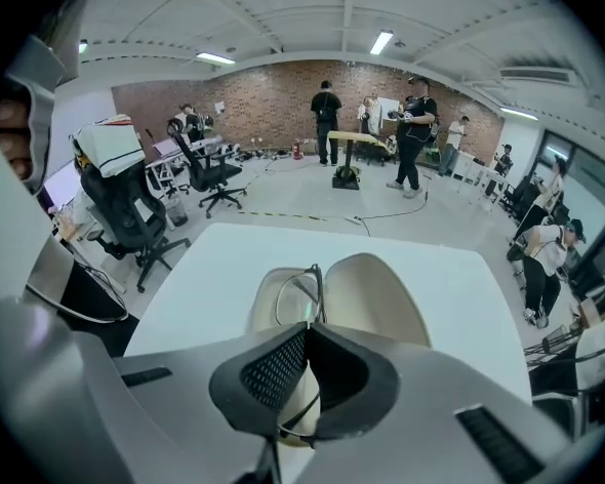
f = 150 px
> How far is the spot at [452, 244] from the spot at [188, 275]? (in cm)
About 216.1 centimetres
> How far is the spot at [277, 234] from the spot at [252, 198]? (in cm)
About 197.1 centimetres
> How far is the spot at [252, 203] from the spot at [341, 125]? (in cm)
About 331.2 centimetres
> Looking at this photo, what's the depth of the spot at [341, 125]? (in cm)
About 340.8 centimetres
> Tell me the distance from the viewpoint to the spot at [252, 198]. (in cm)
About 205.3 centimetres
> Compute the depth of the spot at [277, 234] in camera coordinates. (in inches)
About 11.1 inches
